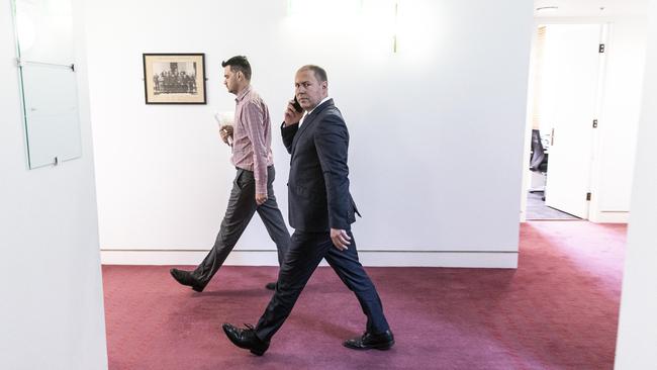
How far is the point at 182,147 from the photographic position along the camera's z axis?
4328mm

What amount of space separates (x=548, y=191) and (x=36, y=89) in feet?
22.8

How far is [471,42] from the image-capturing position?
418 cm

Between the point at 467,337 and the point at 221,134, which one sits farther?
the point at 221,134

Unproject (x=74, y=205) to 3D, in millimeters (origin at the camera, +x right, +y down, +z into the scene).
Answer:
(-1073, 87, 2096)

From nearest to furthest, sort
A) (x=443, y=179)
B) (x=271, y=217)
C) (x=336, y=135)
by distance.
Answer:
(x=336, y=135) < (x=271, y=217) < (x=443, y=179)

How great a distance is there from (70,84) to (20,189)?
57 centimetres

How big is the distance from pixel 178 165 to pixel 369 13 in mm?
2092

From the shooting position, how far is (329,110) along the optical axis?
2631 mm

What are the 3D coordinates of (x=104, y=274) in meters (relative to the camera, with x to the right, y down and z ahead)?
(-1.90, 0.76, 4.21)

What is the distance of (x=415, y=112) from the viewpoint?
4.28 m

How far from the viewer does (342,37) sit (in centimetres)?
417

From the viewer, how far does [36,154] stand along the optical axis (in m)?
1.81

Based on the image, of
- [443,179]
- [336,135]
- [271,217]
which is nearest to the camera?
[336,135]

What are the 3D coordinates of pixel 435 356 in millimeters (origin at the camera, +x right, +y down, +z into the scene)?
(617, 991, 2873)

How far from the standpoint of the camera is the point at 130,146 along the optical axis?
14.2 feet

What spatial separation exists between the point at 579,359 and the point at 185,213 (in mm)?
3218

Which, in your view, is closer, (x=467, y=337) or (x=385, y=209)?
(x=467, y=337)

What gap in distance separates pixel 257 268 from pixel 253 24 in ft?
6.88

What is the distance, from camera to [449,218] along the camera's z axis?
442 centimetres

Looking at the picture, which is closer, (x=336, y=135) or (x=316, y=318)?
(x=336, y=135)

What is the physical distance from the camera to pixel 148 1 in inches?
162

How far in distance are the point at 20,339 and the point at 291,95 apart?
9.59 feet
